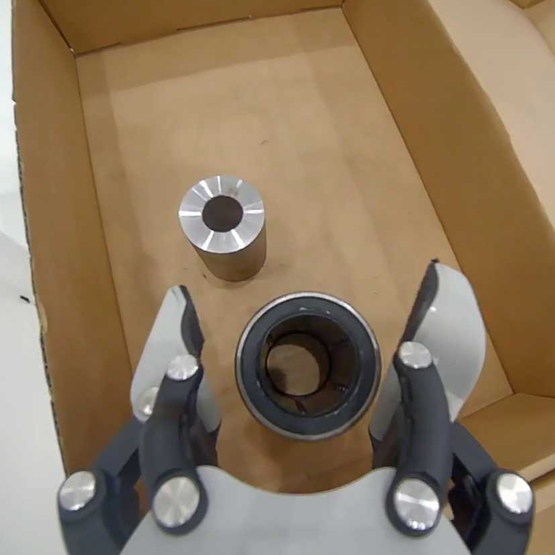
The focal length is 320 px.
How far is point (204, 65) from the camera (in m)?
0.22
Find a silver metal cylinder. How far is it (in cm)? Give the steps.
Location: (227, 250)
Endpoints: (196, 249), (262, 203)
Size in the image = √((262 - 196)² + (249 - 203)²) = 80 px
Real size ≈ 3.5 cm
Distance from the camera = focal length · real size / size in the image = 320 · 3.5 / 80 = 14.0 cm
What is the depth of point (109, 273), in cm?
17.4
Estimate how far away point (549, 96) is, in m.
0.20
